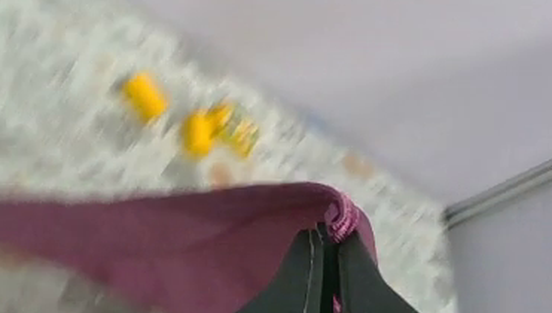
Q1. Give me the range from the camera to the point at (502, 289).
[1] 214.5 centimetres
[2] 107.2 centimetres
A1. [2]

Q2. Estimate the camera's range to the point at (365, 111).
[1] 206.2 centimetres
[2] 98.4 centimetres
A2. [2]

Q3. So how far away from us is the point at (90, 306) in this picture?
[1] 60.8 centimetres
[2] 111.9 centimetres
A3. [1]

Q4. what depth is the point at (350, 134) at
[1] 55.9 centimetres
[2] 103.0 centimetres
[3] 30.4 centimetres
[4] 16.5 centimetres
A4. [2]

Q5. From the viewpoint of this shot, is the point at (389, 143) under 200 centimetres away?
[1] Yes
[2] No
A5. [1]

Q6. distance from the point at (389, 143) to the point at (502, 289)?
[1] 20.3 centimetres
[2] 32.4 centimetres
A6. [2]

